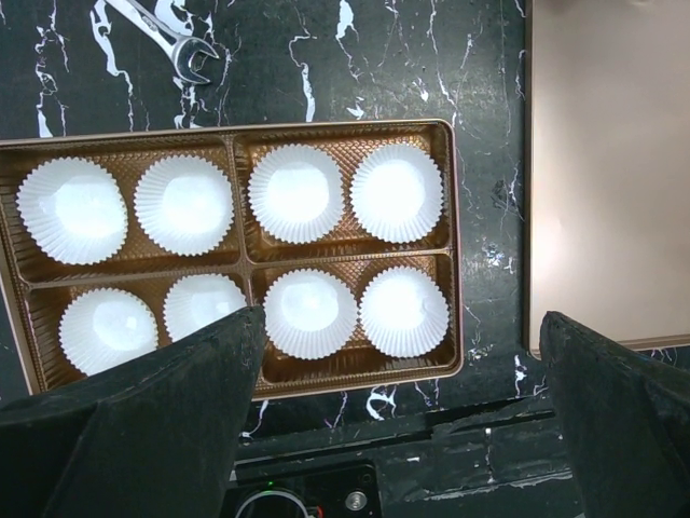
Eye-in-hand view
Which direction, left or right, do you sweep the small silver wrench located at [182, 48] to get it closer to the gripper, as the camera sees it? right
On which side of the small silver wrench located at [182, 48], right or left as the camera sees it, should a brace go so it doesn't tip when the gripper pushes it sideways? left
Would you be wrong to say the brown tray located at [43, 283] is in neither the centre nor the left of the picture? yes
